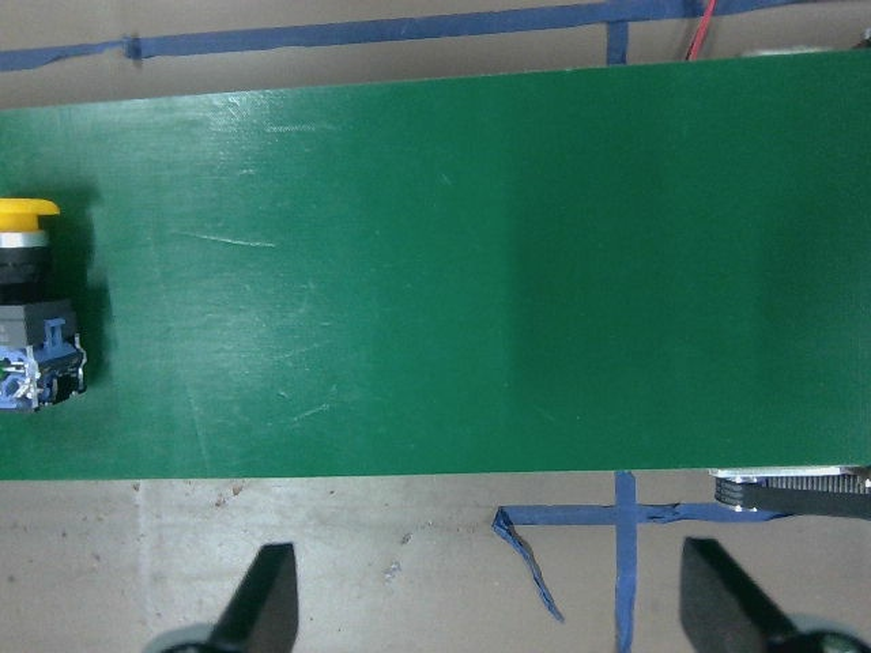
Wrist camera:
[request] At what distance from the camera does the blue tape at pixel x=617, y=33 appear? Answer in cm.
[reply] 29.6
